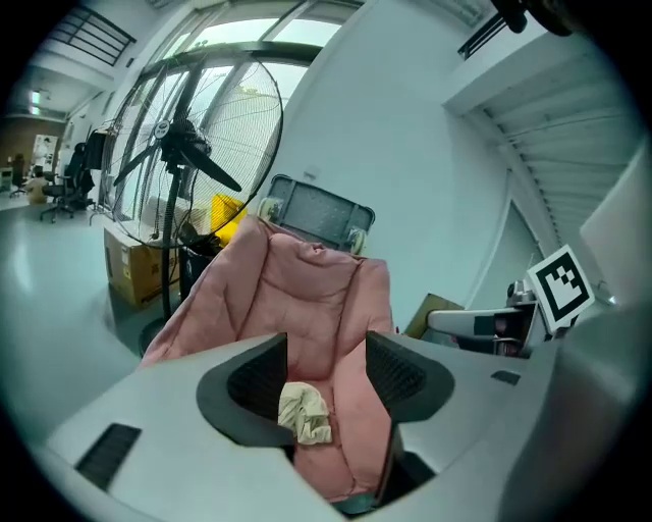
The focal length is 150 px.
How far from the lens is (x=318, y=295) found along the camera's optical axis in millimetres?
599

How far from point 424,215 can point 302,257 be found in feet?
3.673

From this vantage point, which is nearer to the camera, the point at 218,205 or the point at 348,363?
the point at 348,363

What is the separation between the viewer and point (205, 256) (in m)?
0.777

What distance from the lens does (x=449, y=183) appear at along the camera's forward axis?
1.052 metres

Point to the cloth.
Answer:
(305,412)

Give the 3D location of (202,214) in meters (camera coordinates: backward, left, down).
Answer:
(-1.109, 1.081, -0.392)

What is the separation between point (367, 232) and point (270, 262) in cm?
62.2

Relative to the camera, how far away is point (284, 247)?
0.575 m

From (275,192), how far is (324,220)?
35.0 cm

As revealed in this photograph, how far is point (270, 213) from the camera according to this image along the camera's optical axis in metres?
0.778

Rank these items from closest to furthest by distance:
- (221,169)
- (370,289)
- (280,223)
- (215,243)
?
1. (221,169)
2. (370,289)
3. (280,223)
4. (215,243)

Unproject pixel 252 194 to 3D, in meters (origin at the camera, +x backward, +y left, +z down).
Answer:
(-0.448, 0.238, -0.211)

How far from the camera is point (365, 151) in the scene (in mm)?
987

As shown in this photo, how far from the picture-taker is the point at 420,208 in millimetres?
1114

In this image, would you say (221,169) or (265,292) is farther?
(265,292)

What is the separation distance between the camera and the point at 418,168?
1.022 m

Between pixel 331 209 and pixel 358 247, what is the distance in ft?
1.021
